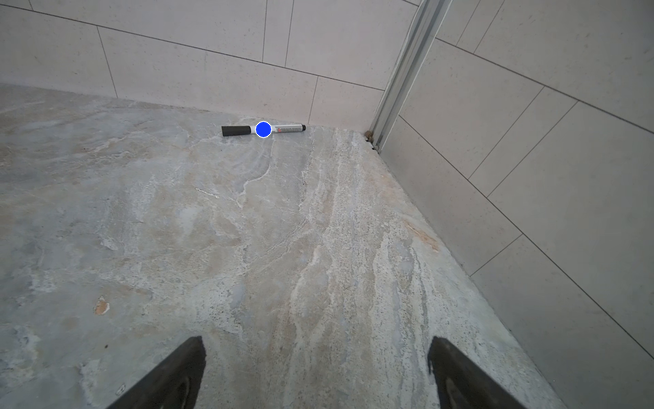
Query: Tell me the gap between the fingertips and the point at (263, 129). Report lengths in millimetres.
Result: about 342mm
